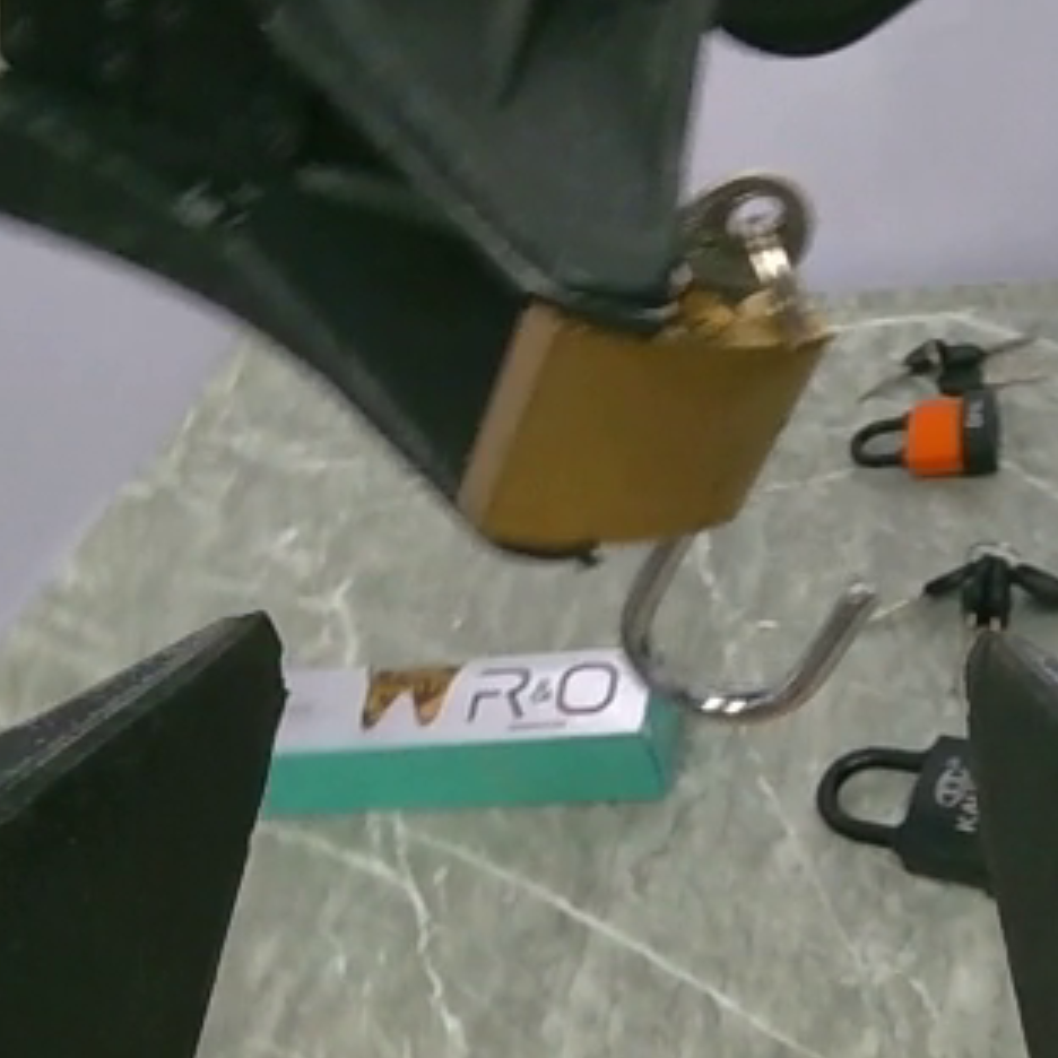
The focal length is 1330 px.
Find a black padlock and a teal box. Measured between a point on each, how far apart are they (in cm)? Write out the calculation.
Black padlock: pixel (937, 835), depth ≈ 46.5 cm
Teal box: pixel (530, 730), depth ≈ 52.2 cm
Gap in the image plane ≈ 15.1 cm
Depth gap = 52.2 − 46.5 = 5.7 cm
Total distance = √(gap in the image plane² + depth gap²) = √(15.1² + 5.7²) = 16.1 cm
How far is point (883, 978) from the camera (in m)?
0.456
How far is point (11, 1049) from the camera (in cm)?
9.2
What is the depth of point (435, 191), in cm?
14.7
